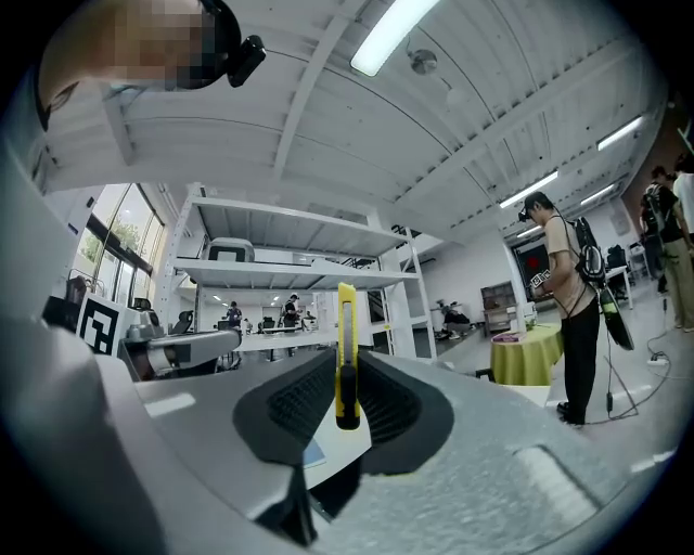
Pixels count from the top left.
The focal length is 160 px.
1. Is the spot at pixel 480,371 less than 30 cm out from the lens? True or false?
false
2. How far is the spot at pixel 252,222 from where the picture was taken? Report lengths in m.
1.100 m
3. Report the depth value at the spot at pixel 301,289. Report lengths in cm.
153.5 cm
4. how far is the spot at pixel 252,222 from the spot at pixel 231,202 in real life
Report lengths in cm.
24.8 cm
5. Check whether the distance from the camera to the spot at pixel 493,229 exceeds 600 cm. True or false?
false
